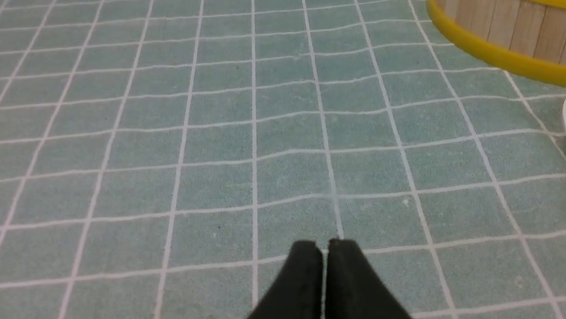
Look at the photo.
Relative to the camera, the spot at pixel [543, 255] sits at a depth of 27.3 centimeters.
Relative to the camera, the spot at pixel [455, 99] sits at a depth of 37.2 centimeters.
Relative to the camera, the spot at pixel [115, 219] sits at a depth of 31.5 centimeters.
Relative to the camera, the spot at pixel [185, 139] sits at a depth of 36.3 centimeters.
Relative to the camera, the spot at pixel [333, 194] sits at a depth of 31.6 centimeters.
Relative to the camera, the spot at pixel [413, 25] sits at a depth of 45.3 centimeters.
